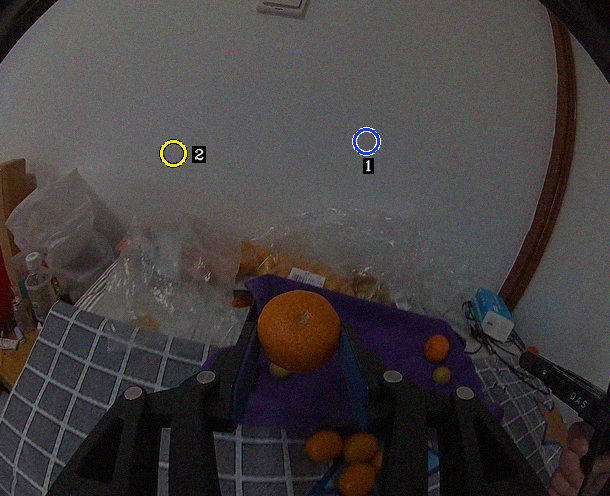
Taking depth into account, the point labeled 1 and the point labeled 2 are 358 mm apart.
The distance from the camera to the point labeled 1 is 418 mm.
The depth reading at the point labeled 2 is 398 mm.
